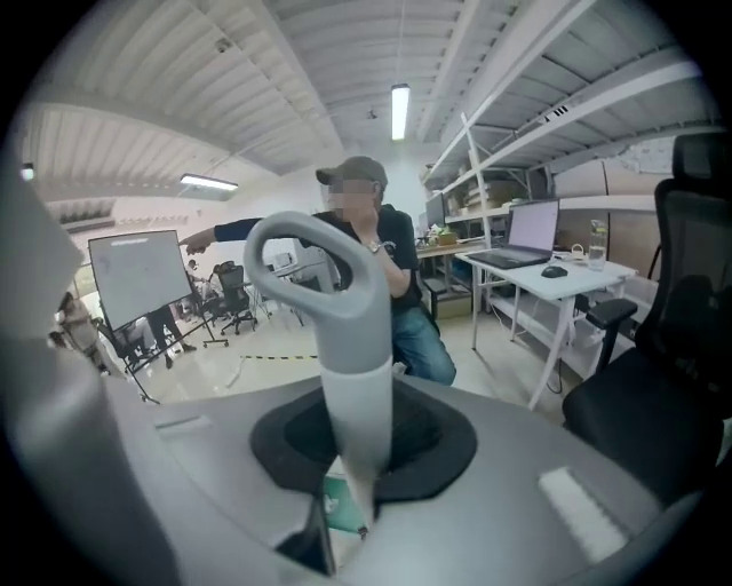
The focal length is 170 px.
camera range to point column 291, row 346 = 180 cm
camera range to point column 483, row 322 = 150 cm
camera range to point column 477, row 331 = 140 cm
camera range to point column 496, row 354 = 108 cm
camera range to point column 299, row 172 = 312 cm
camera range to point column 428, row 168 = 244 cm
